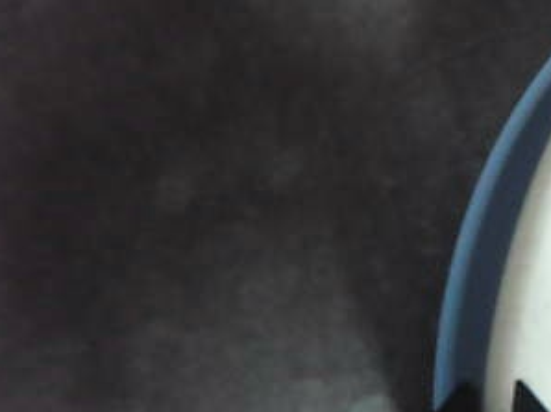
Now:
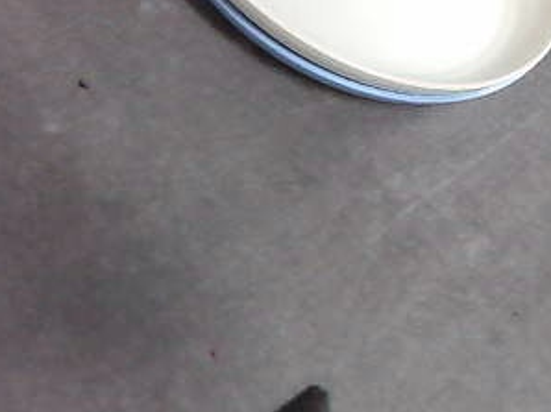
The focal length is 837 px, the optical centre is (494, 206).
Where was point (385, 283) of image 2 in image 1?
out of view
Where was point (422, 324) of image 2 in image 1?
out of view
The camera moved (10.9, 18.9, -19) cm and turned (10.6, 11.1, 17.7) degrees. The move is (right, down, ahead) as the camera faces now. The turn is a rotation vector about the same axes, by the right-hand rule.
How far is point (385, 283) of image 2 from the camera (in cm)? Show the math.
Same point in image 1: out of view, so can't triangulate
Estimated depth ≈ 34.1 cm
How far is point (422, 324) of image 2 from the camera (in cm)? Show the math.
Same point in image 1: out of view, so can't triangulate
Estimated depth ≈ 34.3 cm
